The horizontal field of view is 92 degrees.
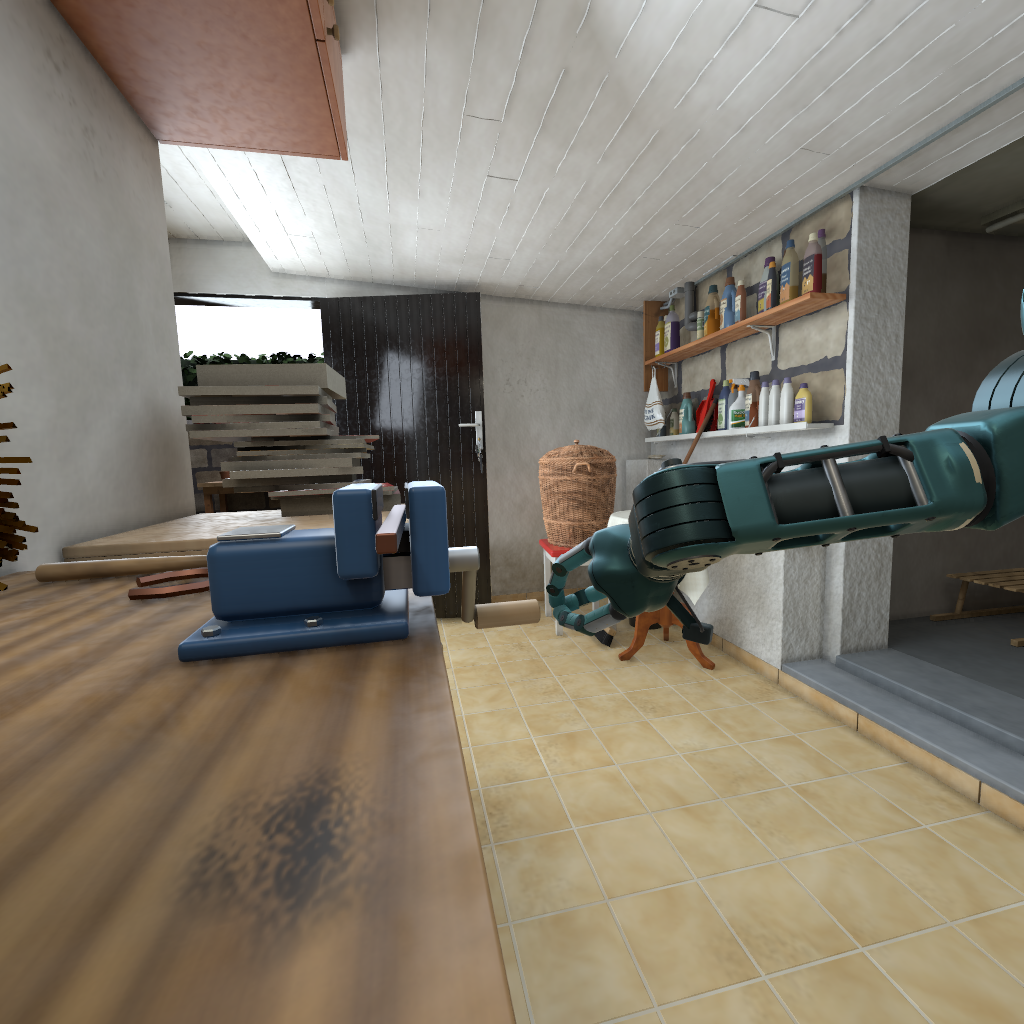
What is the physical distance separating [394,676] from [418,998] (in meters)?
0.208

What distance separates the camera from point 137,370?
1.105m

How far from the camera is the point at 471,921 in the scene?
0.154m

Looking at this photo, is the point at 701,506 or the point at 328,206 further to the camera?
the point at 328,206

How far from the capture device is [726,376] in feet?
8.745

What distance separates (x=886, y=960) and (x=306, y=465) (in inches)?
62.70

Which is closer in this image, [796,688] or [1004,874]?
[1004,874]

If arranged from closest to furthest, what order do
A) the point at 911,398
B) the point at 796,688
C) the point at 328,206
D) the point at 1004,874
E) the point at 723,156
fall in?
the point at 1004,874, the point at 723,156, the point at 796,688, the point at 328,206, the point at 911,398

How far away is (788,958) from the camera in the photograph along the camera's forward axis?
38.24 inches

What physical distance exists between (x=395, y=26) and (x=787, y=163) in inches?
54.00

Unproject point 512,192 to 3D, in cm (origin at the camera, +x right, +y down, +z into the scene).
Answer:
(0.2, -129.8, 198.3)

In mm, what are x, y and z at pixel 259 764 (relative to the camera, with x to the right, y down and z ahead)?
(-124, 124, 239)

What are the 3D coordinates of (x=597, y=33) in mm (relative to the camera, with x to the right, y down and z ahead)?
(218, -1221, 1246)

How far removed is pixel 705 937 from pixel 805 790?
638mm

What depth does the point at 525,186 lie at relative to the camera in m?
1.937

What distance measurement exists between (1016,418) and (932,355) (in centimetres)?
273.9

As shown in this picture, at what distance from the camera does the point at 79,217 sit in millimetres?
930

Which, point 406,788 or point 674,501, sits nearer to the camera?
point 406,788

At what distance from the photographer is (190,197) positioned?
7.789ft

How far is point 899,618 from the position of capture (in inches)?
96.28

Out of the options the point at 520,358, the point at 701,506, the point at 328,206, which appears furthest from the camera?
the point at 520,358

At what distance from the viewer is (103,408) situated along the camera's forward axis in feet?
3.188

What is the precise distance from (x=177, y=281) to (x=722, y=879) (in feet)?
12.008
